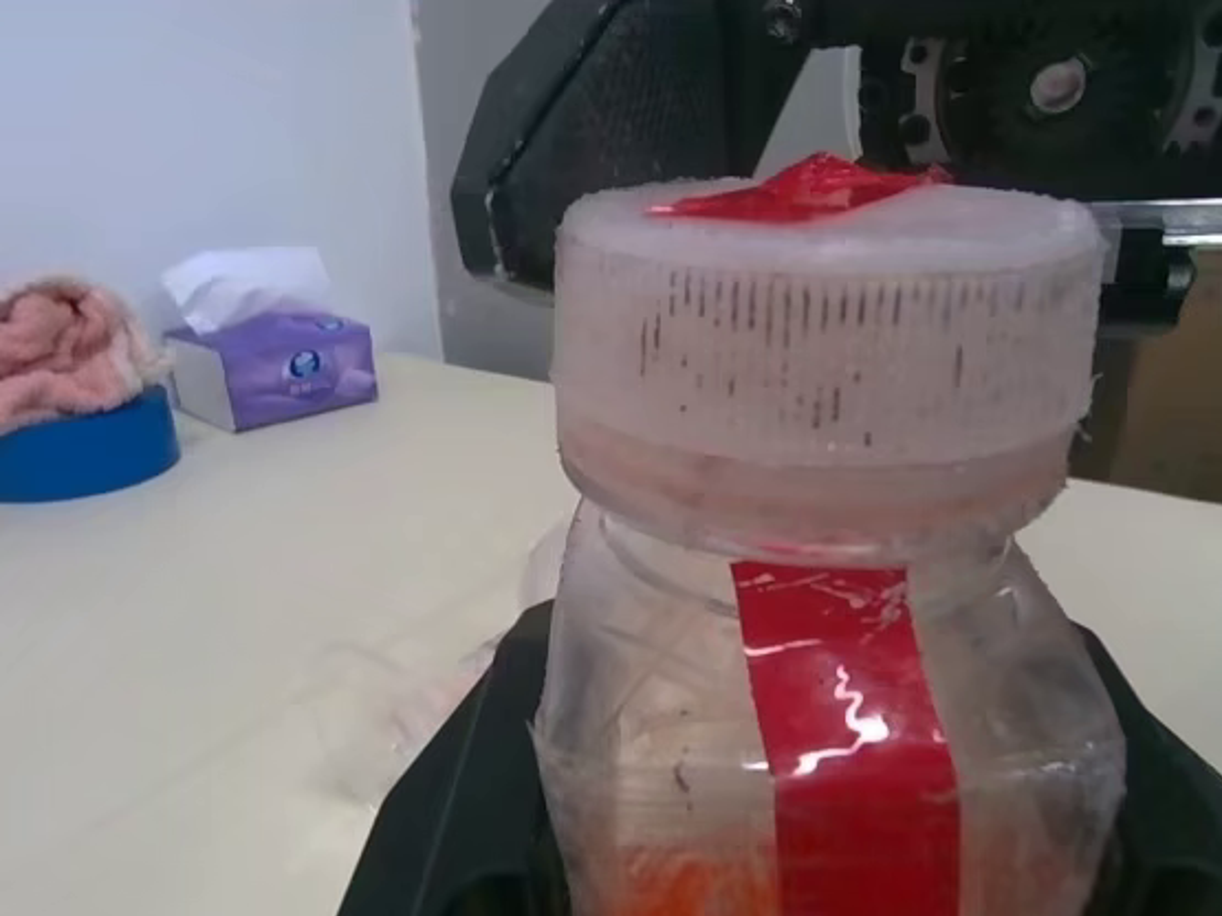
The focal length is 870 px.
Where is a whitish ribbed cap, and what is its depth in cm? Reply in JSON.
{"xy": [864, 373], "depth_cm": 5.5}
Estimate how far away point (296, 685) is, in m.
0.352
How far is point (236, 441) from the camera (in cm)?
62.8
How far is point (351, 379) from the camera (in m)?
0.696
